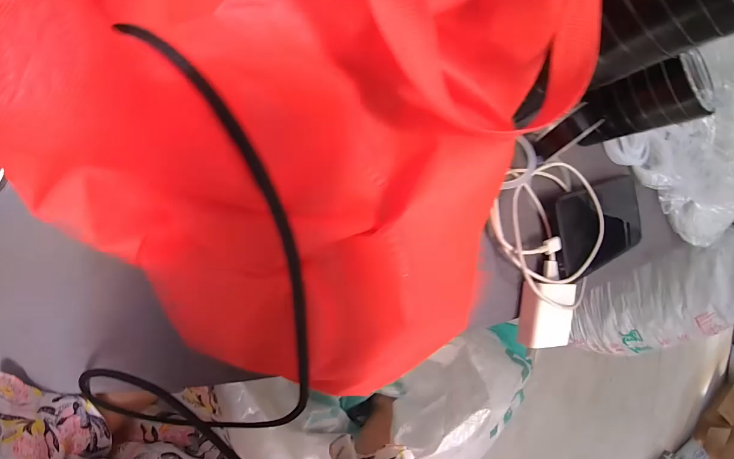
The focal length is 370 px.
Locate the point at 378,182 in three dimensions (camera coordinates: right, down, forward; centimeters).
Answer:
(0.6, -2.5, 19.5)

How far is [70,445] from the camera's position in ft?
0.57

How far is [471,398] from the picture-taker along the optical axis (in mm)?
441

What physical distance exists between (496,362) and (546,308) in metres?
0.30

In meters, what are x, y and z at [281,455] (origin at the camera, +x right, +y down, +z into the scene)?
(-0.118, 0.342, 0.471)

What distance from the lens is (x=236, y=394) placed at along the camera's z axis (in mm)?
467

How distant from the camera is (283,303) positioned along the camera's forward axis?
0.15 metres

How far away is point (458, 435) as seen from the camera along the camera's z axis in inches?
16.16

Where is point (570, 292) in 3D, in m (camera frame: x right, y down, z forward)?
(0.181, 0.054, 0.286)

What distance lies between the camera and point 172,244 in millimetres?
122

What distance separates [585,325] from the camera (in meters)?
0.91

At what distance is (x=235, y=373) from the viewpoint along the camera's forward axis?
0.24m

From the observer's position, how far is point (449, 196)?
174 mm
